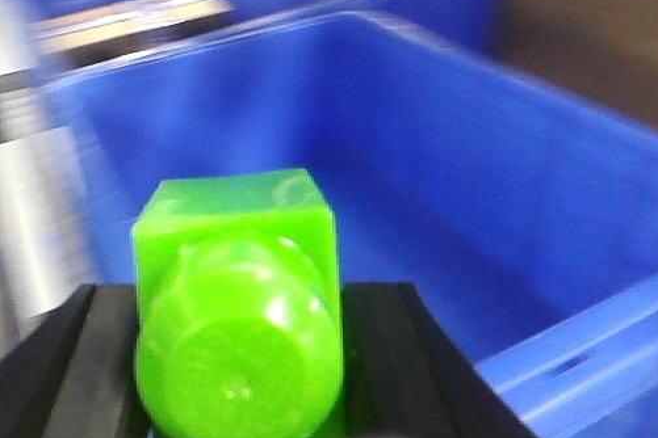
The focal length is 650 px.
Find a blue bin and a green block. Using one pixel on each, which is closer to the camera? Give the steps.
Blue bin: pixel (420, 156), depth ≈ 59.0 cm
Green block: pixel (235, 235), depth ≈ 10.0 cm
Depths: 10.0 < 59.0
Closer to the camera: green block
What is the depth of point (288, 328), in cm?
8.9
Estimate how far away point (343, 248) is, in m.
0.585
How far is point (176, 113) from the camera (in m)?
0.608
